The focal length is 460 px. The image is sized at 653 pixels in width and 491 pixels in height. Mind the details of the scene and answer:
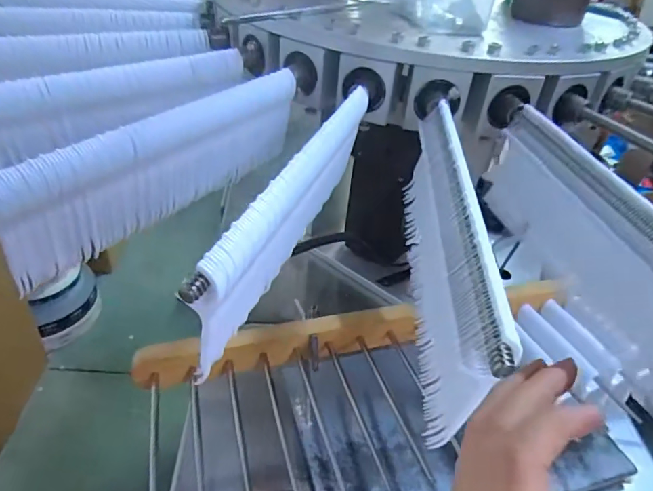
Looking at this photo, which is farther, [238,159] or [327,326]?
[327,326]

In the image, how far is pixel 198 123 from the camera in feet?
0.907

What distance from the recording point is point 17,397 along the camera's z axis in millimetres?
1321

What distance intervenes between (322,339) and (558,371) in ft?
0.674

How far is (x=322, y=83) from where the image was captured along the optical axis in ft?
1.123

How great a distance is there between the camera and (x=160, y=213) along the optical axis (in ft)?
0.969

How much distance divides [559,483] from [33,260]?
0.455 meters

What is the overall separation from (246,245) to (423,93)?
0.204 meters

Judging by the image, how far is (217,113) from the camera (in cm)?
28.8

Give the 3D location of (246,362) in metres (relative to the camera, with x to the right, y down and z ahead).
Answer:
(-0.065, 0.095, 0.375)

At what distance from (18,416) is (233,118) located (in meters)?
1.416

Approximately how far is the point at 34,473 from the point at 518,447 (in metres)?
1.404

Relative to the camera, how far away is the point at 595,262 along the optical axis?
268mm

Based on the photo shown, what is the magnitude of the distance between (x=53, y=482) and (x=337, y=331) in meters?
1.197

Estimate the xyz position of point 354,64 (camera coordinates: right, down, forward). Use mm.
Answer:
(20, -128, 326)

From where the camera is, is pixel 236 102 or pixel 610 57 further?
pixel 610 57

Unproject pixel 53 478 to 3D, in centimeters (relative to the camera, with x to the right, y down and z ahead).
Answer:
(-70.4, 60.1, 119.3)

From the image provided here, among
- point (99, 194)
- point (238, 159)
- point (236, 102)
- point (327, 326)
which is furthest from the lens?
point (327, 326)

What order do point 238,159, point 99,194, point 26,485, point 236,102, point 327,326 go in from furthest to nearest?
point 26,485
point 327,326
point 238,159
point 236,102
point 99,194

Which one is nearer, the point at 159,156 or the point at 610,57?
the point at 159,156

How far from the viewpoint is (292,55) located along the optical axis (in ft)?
1.144

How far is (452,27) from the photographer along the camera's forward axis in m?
0.346

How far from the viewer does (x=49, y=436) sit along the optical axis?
50.26 inches
